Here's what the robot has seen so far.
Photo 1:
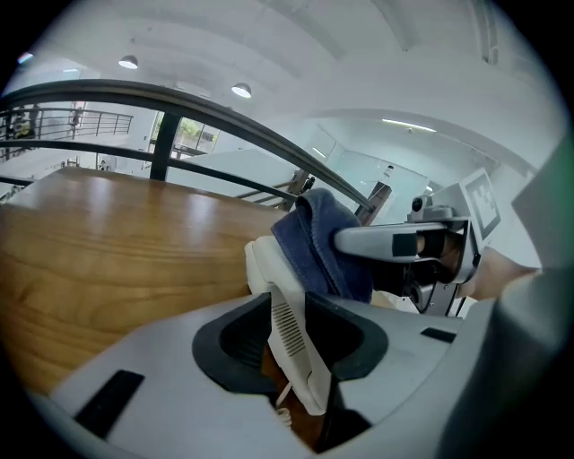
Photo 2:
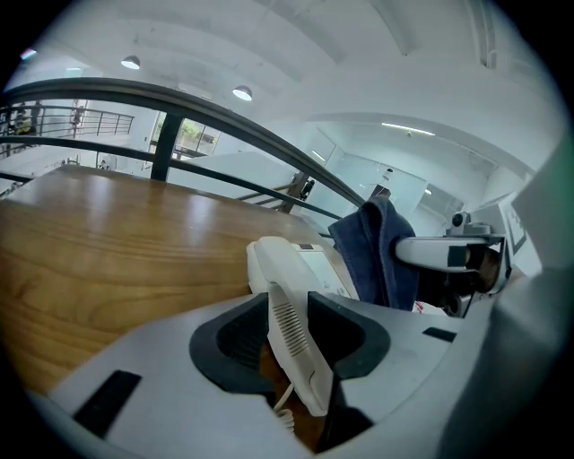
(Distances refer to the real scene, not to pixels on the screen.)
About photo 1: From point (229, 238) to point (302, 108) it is 13ft.
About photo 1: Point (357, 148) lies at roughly 12ft from the camera.
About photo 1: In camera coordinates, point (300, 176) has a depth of 8ft.
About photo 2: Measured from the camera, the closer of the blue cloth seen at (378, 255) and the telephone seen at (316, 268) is the blue cloth.
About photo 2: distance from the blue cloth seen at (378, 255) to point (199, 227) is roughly 1ft
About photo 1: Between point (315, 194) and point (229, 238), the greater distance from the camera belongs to point (229, 238).
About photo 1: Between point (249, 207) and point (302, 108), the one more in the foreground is point (249, 207).
